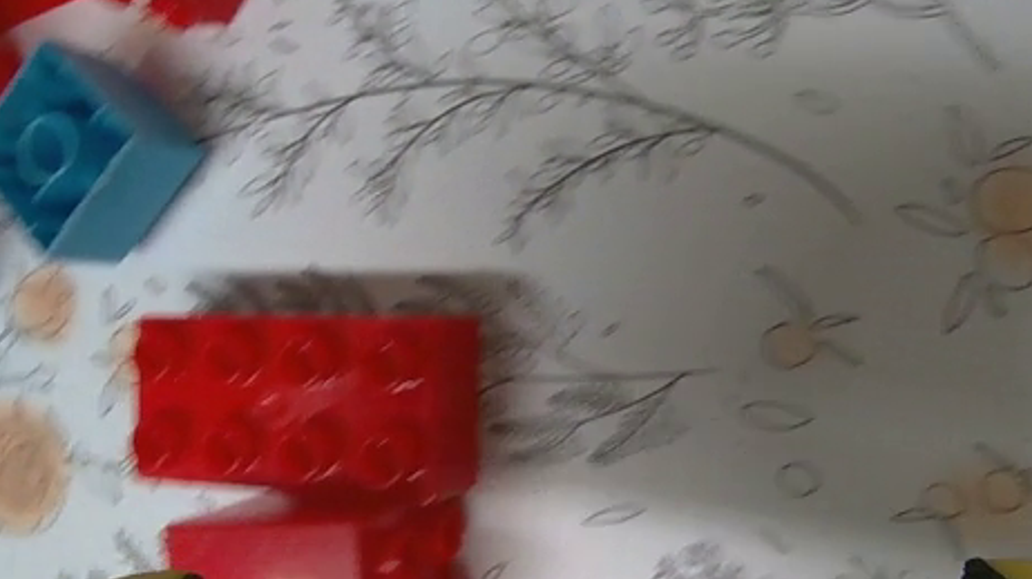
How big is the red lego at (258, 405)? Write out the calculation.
True size ≈ 6.4 cm
Edge pixels: (140, 404), (477, 409)
Size in the image = sqrt((477 - 140)^2 + (409 - 404)^2) = 337 px
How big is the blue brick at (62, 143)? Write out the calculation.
True size ≈ 3.8 cm
Edge pixels: (2, 97), (158, 216)
Size in the image = sqrt((158 - 2)^2 + (216 - 97)^2) = 196 px
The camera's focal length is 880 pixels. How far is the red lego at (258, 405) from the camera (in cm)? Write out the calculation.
Distance from the camera = focal length * true size / size in the image = 880 * 6.4 / 337 = 16.7 cm
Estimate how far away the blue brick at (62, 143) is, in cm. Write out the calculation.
Distance from the camera = focal length * true size / size in the image = 880 * 3.8 / 196 = 17.1 cm
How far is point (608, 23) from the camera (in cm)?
16.1
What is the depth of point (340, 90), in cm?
17.6
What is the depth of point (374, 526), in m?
0.140
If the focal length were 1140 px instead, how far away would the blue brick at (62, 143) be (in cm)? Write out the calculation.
Distance from the camera = focal length * true size / size in the image = 1140 * 3.8 / 196 = 22.1 cm
